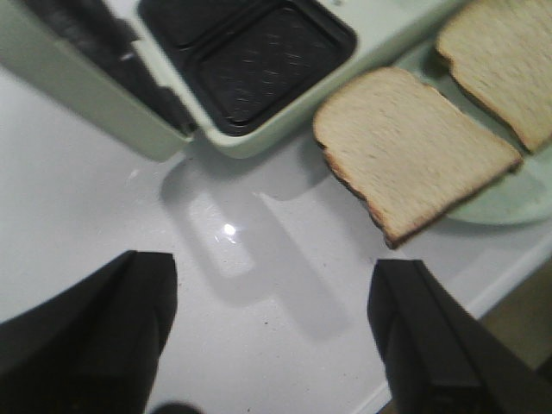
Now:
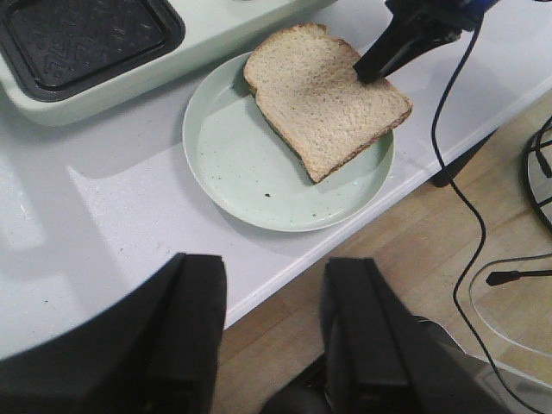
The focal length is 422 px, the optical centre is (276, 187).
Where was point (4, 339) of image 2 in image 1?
[235, 361]
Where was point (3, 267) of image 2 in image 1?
[223, 293]
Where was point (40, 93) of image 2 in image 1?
[232, 130]
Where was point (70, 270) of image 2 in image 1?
[281, 290]
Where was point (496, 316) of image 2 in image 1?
out of view
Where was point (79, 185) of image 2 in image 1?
[274, 209]
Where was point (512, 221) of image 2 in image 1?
out of view
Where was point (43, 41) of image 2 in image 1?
[228, 83]
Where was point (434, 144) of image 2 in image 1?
out of view
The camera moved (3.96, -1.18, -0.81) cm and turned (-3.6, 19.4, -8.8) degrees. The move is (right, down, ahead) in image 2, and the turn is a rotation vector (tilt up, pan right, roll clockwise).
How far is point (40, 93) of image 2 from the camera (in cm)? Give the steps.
Same point in image 1: (232, 130)
Lens distortion: small
With the camera's turn undone = (232, 130) rotated by (3.6, -19.4, 8.8) degrees = (88, 77)
Shift in x = 88 - 40 = 48 px
Pixels from centre = 88 - 276 = -188 px
Depth = (focal length · move right - pixels from centre · move ahead) / shift = (422 · 3.96 - (-188) · (-0.81)) / 48 = (1671.12 - 152.28) / 48 = 1518.84 / 48 = 31.6 cm
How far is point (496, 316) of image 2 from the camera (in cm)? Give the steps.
Same point in image 1: out of view, so can't triangulate
Estimated depth ≈ 115.2 cm
